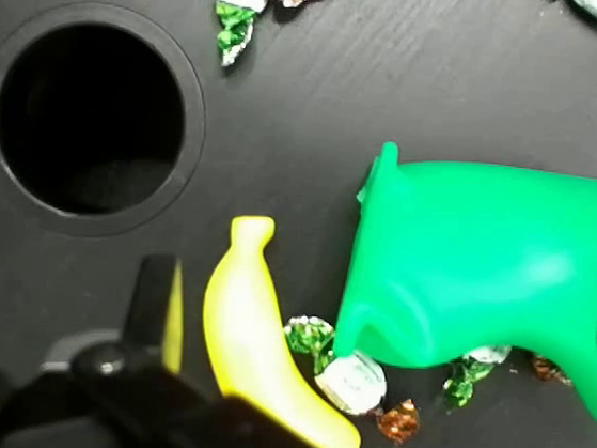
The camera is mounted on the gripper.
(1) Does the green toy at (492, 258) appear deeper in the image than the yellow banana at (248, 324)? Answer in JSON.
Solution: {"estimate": false}
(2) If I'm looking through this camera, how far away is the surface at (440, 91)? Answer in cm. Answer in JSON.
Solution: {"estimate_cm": 29.9}
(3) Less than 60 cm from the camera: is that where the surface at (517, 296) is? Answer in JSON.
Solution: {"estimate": true}
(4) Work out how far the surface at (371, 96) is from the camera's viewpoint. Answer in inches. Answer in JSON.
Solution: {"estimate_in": 11.7}
